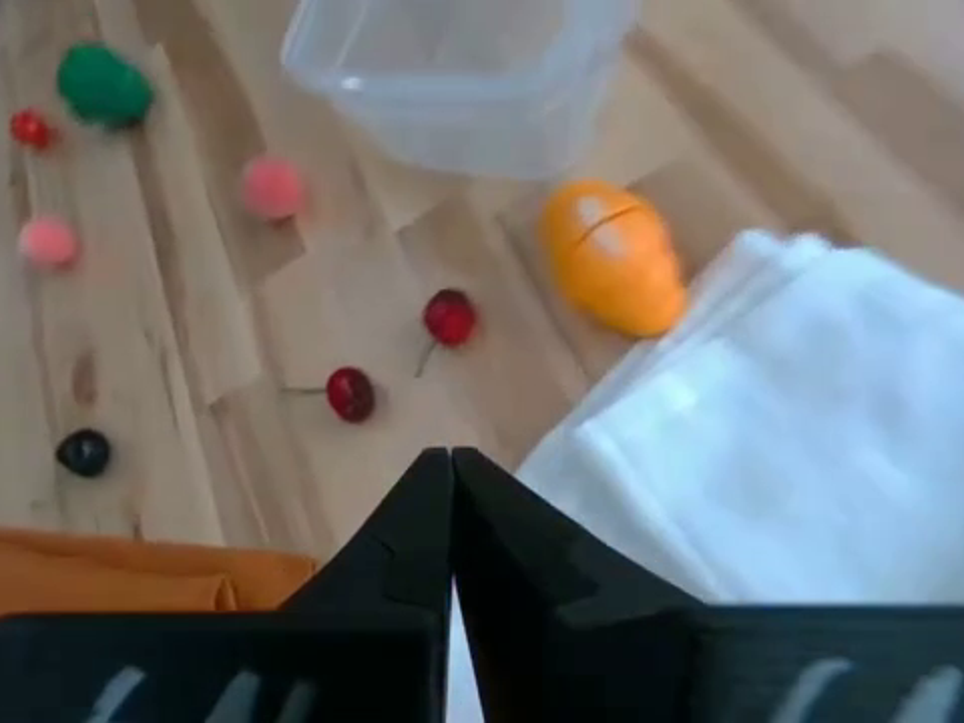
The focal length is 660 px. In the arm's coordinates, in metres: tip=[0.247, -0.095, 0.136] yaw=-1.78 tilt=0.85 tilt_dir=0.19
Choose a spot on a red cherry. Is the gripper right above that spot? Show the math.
Red cherry: at (352, 400)
Going straight down, the gripper lands at: (590, 565)
Error right in the picture ≈ -0.088 m
Error up in the picture ≈ 0.069 m
Picture right, in the arm's axes = (cos(yaw), sin(yaw)) = (cos(-1.78), sin(-1.78)) = (-0.208, -0.978)
Picture up, in the arm's axes = (-sin(yaw), cos(yaw)) = (0.978, -0.208)
Move = error right × picture right + error up × picture up = -0.088 × (-0.208, -0.978) + 0.069 × (0.978, -0.208) = (0.086, 0.072) m
New position = tip + move = (0.247, -0.095) + (0.086, 0.072) = (0.333, -0.023) m
Distance to move = √(0.086² + 0.072²) = 0.112 m
Lined up (within 0.02 m)? 0.112 ≥ 0.02, so no
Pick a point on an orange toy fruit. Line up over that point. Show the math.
Orange toy fruit: at (603, 229)
Going straight down, the gripper lands at: (590, 565)
Error right in the picture ≈ 0.022 m
Error up in the picture ≈ 0.112 m
Picture right, in the arm's axes = (cos(yaw), sin(yaw)) = (cos(-1.78), sin(-1.78)) = (-0.208, -0.978)
Picture up, in the arm's axes = (-sin(yaw), cos(yaw)) = (0.978, -0.208)
Move = error right × picture right + error up × picture up = 0.022 × (-0.208, -0.978) + 0.112 × (0.978, -0.208) = (0.105, -0.045) m
New position = tip + move = (0.247, -0.095) + (0.105, -0.045) = (0.352, -0.140) m
Distance to move = √(0.105² + (-0.045)²) = 0.114 m
Lined up to begin with (within 0.02 m)? 0.114 ≥ 0.02, so no
